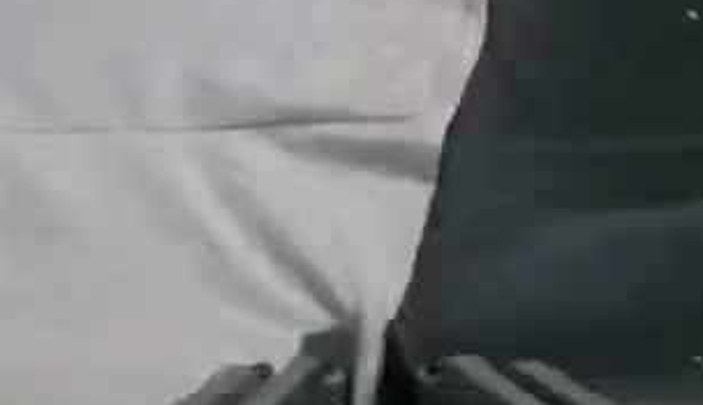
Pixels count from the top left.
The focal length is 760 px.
Operator: Quick one: depth of the spot at [135, 59]? Give it in millimeters.
Robot: The depth is 327 millimeters.
Operator: which of the spot at [21, 248] and the spot at [653, 102] does the camera see from farther away
Robot: That's the spot at [653, 102].
Operator: How far does the spot at [375, 52] lie from the point of view of this shot? Give it in millimeters.
Robot: It's roughly 335 millimeters from the lens.
